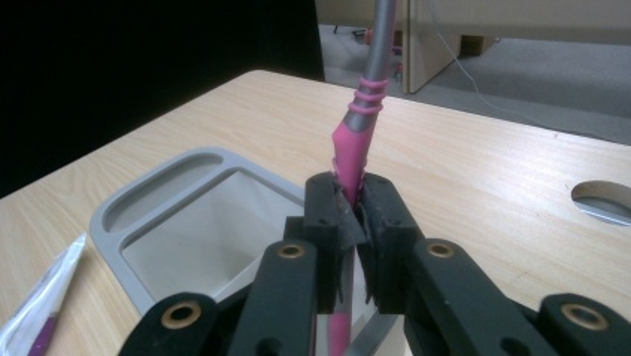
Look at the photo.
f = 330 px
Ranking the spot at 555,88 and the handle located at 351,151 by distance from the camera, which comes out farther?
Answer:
The spot at 555,88
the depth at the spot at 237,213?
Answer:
Around 19.3 centimetres
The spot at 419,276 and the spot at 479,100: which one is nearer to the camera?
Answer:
The spot at 419,276
